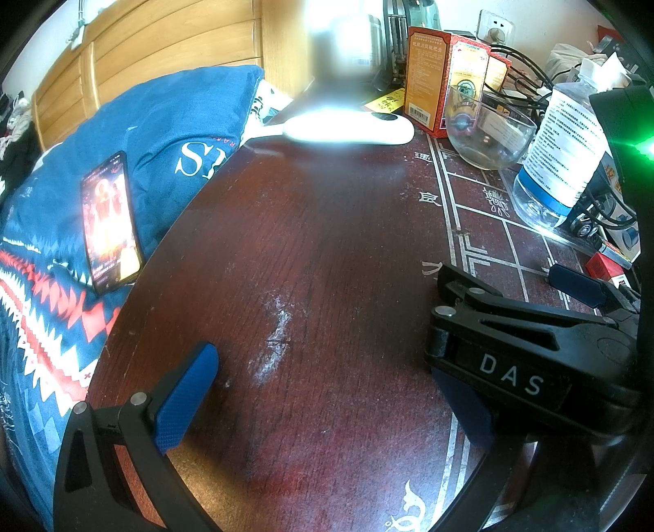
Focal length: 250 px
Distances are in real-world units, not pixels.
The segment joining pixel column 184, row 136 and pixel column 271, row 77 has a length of 304.8 centimetres.
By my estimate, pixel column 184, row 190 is 37.2 centimetres from the camera.
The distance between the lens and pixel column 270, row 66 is 240.6 centimetres.
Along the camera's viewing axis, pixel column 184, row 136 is 39.9 centimetres out.
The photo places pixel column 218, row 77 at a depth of 56.6 centimetres.
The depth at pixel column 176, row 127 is 39.8 centimetres.
